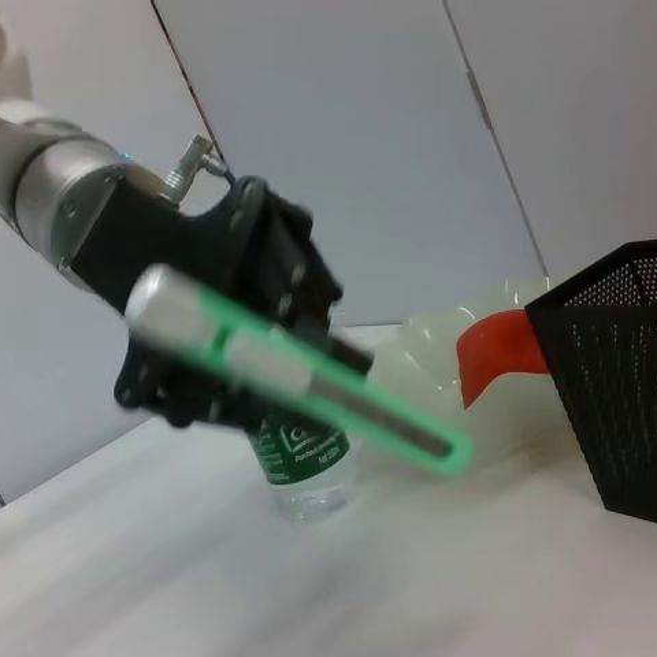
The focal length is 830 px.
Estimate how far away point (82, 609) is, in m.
0.549
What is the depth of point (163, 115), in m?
0.972
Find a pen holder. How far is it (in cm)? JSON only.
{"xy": [641, 370], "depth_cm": 33.7}
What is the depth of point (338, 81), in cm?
77.8
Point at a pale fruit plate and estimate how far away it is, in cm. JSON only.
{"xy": [422, 370], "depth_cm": 61.7}
